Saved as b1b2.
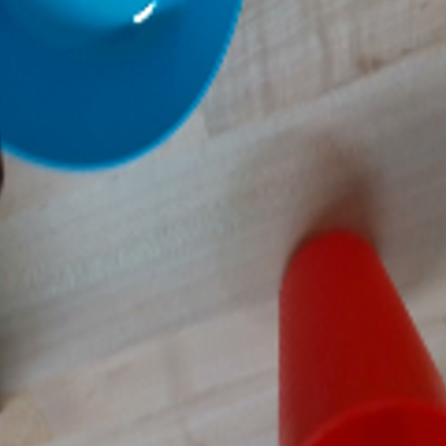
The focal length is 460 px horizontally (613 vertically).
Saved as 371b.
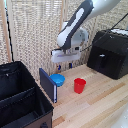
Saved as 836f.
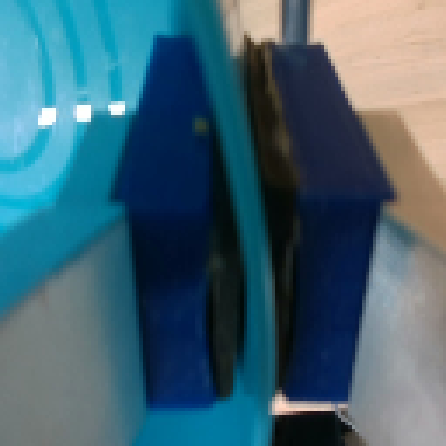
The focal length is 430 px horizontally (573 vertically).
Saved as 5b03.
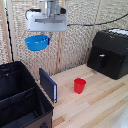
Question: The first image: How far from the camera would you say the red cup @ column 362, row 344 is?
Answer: 15.0 cm.

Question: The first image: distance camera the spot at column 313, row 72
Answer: 17.7 cm.

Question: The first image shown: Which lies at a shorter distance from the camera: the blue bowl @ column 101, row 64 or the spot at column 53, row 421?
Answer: The blue bowl @ column 101, row 64.

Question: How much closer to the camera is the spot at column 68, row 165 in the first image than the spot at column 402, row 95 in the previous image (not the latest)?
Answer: 26.3 cm.

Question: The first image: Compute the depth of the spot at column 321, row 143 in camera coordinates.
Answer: 18.8 cm.

